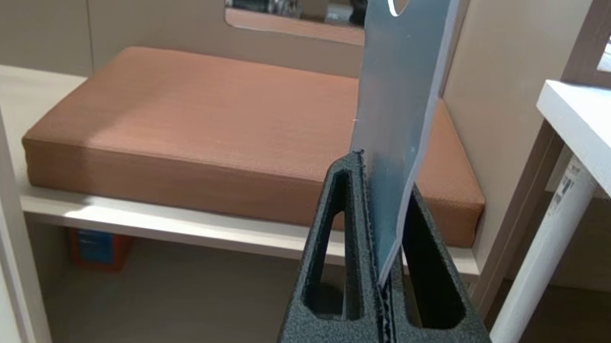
Input: Using depth, how far is the surface at (310, 197) from the surface at (145, 192)?
Output: 25.0 cm.
Input: Which is the far one, the surface at (265, 307) or the surface at (465, 94)?
Output: The surface at (265, 307).
Input: How far back from the surface at (474, 104) is the surface at (46, 45) along the optical axis?
Output: 25.2 cm.
Input: What's the distance to the surface at (145, 192) from the camera position?
Output: 76.4 cm.
Input: Estimate depth: the surface at (310, 197).
Output: 74.6 cm.
Input: Not the pixel distance, the real one: how far is the surface at (227, 279) from the surface at (465, 94)?
Output: 65.6 cm.
